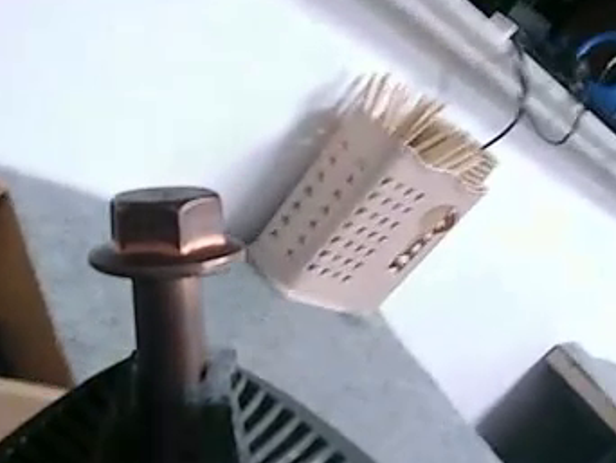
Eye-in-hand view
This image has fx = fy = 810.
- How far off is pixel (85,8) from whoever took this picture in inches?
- Pixel (85,8) sits about 20.1 in away.
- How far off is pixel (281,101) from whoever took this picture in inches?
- Pixel (281,101) sits about 25.9 in away.
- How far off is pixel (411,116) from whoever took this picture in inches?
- Pixel (411,116) sits about 29.6 in away.
